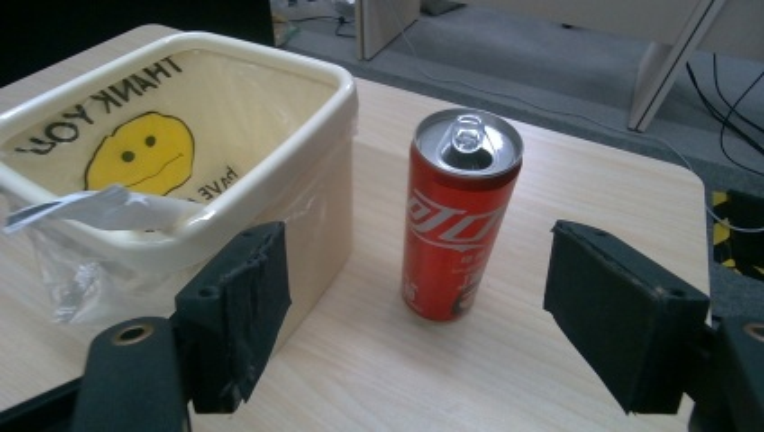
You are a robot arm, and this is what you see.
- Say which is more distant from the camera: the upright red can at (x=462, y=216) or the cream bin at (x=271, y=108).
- The cream bin.
